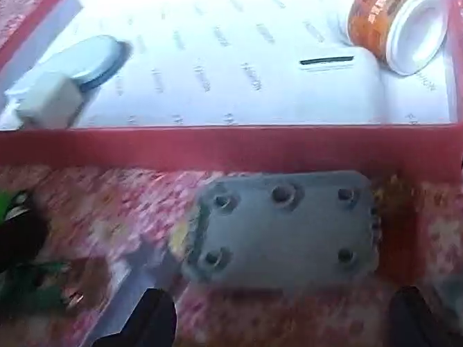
The maximum extent of the grey perforated plate is roughly 76mm.
The z-distance from the camera to the grey perforated plate is 148mm.
